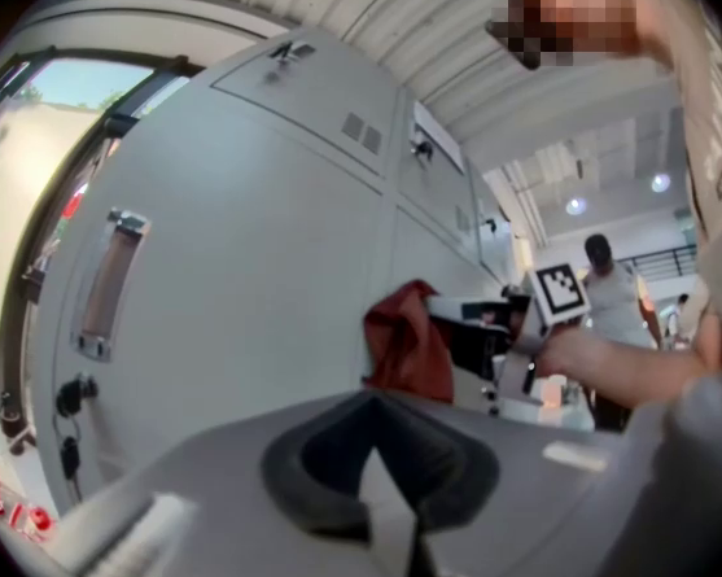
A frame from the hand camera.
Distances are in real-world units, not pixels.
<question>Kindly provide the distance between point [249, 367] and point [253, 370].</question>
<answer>0.004m</answer>
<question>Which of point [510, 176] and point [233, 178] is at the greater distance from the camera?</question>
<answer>Point [510, 176]</answer>
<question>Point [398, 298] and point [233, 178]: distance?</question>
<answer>0.207m</answer>
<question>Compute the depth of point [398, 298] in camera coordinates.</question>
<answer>0.220m</answer>
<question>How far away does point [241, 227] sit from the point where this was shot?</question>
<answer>0.149m</answer>
